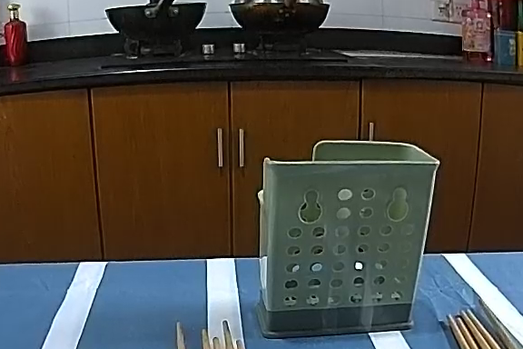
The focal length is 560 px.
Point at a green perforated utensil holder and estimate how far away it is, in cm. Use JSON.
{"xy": [340, 245], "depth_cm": 41.5}
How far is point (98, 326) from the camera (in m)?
0.470
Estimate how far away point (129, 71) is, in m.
1.463
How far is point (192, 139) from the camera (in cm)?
153.8
